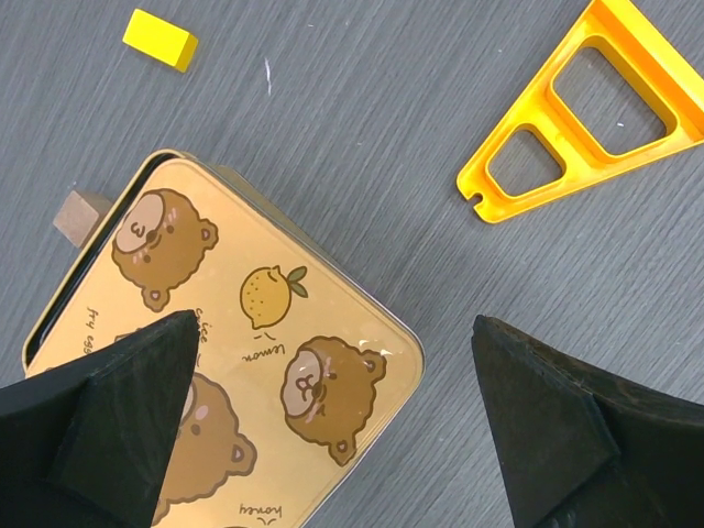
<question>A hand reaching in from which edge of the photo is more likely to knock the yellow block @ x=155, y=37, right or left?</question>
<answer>Left.</answer>
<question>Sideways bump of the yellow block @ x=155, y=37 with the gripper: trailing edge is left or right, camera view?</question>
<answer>Right.</answer>
